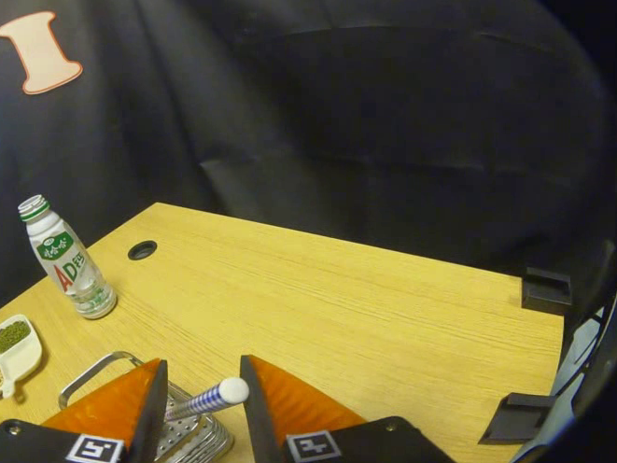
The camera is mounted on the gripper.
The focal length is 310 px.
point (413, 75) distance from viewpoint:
510 millimetres
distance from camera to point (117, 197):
663 millimetres
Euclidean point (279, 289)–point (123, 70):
785 millimetres
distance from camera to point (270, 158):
761 millimetres
